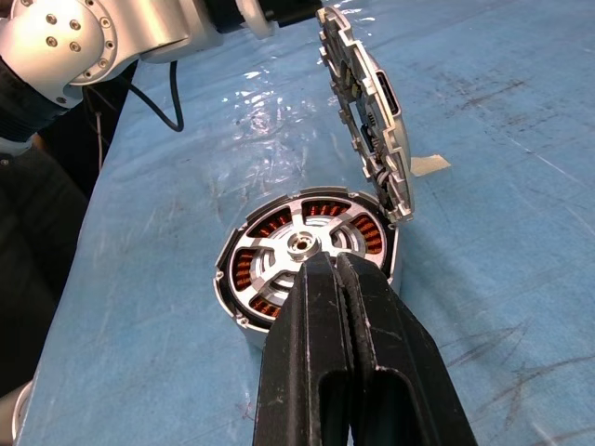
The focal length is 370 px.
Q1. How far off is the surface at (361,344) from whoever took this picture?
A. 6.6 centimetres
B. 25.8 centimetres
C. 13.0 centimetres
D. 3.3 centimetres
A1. A. 6.6 centimetres

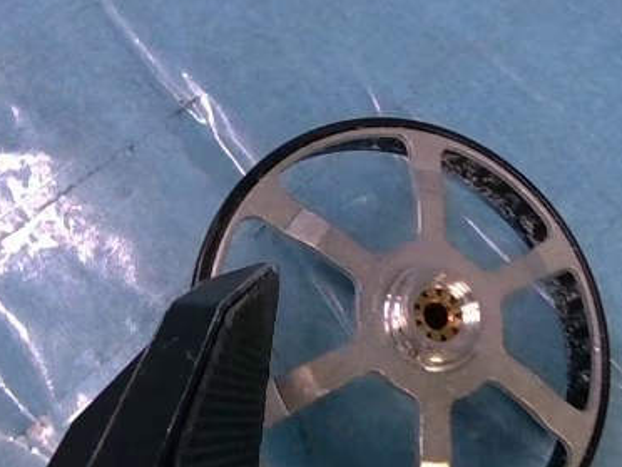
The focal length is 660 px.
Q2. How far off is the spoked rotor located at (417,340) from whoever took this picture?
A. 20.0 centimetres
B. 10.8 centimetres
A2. B. 10.8 centimetres

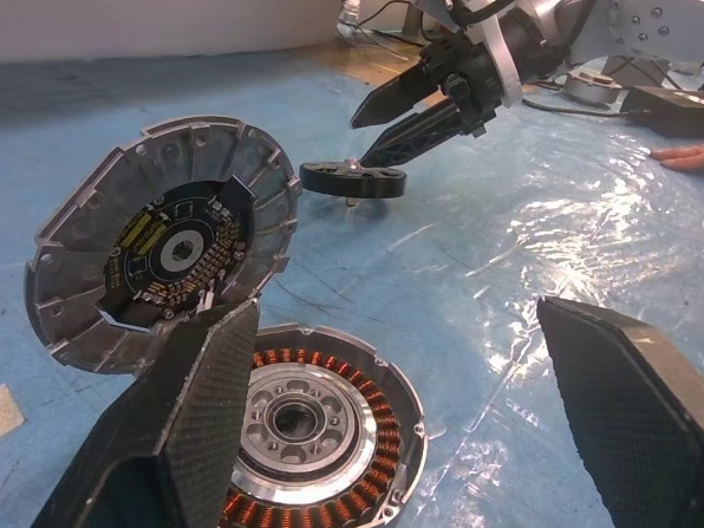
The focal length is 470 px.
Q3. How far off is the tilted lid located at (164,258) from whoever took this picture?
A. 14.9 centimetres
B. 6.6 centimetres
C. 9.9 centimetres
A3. A. 14.9 centimetres

